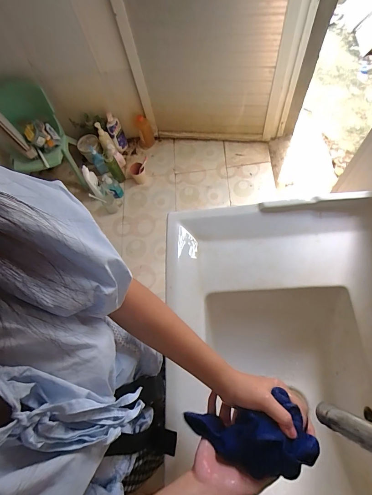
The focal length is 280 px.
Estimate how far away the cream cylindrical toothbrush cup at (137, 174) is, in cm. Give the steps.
Endpoints: (137, 162), (137, 184)
True span ≈ 12.5 cm
Span in the image = 184 - 162 = 22 px
Distance from the camera = focal length * true span / span in the image = 280 * 12.5 / 22 = 159.1 cm
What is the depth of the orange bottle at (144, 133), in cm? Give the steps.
Endpoints: (139, 114), (149, 148)
True span ≈ 20.6 cm
Span in the image = sqrt((149 - 139)^2 + (148 - 114)^2) = 35 px
Distance from the camera = focal length * true span / span in the image = 280 * 20.6 / 35 = 164.8 cm
